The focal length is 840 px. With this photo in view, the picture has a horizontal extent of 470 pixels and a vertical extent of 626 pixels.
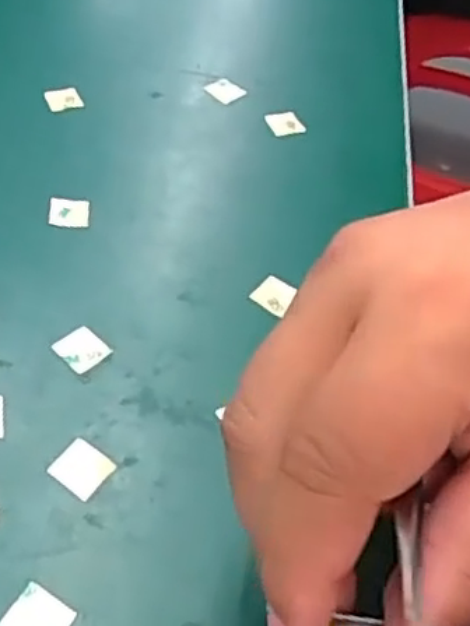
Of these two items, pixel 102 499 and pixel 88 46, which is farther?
pixel 88 46

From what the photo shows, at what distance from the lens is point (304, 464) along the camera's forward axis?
0.18 m

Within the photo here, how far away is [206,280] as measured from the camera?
319mm

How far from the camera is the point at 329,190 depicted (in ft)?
1.20

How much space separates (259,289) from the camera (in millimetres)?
321

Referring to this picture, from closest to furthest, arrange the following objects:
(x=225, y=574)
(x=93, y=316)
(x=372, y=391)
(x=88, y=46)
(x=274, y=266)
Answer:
(x=372, y=391) → (x=225, y=574) → (x=93, y=316) → (x=274, y=266) → (x=88, y=46)

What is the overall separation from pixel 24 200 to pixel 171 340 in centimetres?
9.0

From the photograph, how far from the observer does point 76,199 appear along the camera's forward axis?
13.27 inches

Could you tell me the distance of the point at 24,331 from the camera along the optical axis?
0.950 feet

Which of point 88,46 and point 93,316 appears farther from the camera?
point 88,46

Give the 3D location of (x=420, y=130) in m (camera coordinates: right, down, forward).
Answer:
(0.352, -0.355, 1.640)

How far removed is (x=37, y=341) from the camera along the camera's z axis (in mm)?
288

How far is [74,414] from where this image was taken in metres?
0.27

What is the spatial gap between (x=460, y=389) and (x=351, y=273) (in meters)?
0.03

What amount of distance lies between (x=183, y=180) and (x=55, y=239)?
0.06 meters

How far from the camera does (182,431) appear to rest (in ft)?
0.91

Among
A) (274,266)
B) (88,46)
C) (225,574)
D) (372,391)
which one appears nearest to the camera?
(372,391)

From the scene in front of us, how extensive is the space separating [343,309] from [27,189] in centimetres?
19.0

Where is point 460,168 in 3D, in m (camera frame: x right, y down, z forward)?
(0.427, -0.283, 1.657)

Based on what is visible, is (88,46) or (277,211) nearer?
(277,211)

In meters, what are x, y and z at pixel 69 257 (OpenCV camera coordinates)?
(-0.063, -0.021, 0.316)

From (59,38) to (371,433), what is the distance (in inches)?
12.12
